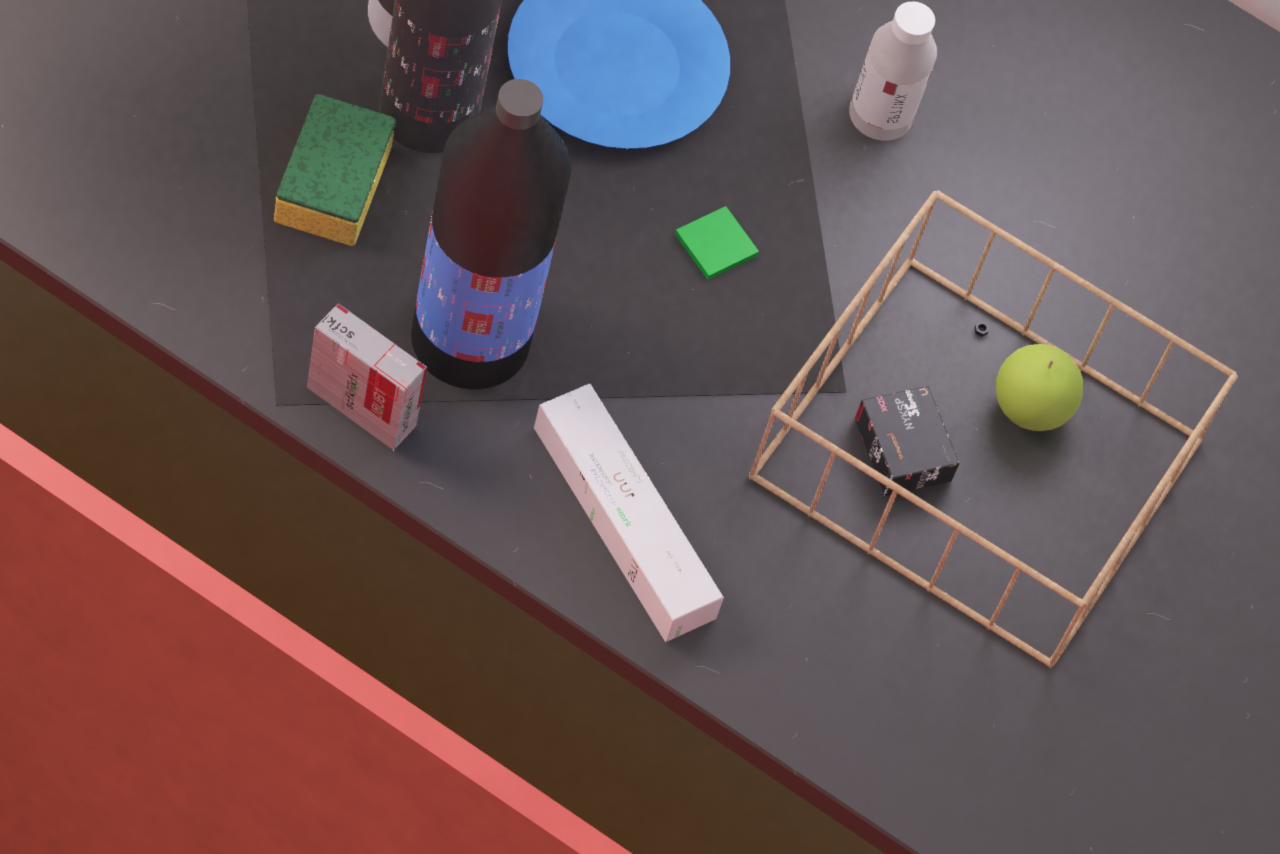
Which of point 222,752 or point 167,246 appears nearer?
point 222,752

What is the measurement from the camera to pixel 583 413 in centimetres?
270.7

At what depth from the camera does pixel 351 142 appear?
2.788 meters

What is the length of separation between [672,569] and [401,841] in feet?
0.939

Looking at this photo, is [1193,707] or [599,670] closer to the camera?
[1193,707]

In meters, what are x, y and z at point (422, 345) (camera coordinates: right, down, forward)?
(-0.157, -0.059, 2.729)

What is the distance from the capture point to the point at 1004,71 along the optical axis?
2.958 metres

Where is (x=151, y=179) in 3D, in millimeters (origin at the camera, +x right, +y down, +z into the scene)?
(-362, -183, 2793)

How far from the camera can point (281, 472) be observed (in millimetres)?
3553

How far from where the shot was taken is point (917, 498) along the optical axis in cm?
263.8

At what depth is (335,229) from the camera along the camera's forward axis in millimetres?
2773

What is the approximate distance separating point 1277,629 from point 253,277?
0.790m

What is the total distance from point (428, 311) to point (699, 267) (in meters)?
0.240

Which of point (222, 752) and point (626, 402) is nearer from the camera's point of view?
point (222, 752)

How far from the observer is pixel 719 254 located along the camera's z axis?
9.269 feet

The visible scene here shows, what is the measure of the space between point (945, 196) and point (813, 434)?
0.234m

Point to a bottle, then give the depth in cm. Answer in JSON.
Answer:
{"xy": [490, 241], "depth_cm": 257.1}

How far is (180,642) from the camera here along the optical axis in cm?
249.8
